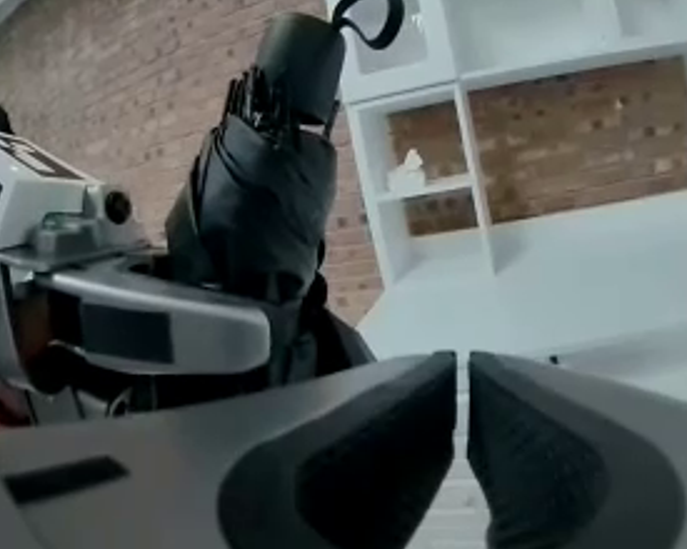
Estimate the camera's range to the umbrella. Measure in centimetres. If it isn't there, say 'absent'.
16.3 cm.

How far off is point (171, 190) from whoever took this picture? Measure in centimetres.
166.9 cm.

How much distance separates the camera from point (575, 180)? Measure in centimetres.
102.0 cm.

